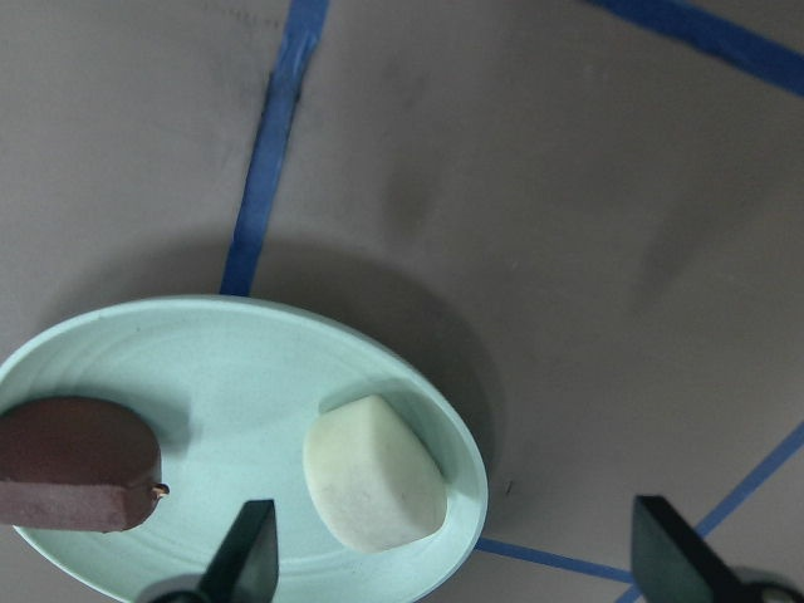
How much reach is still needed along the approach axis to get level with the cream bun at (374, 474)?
Around 5.1 centimeters to go.

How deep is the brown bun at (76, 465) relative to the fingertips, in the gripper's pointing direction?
Looks like 4.3 centimeters.

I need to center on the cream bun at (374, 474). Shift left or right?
For the cream bun at (374, 474), it's left.

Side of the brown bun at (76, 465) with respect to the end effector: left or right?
Left, that's it.

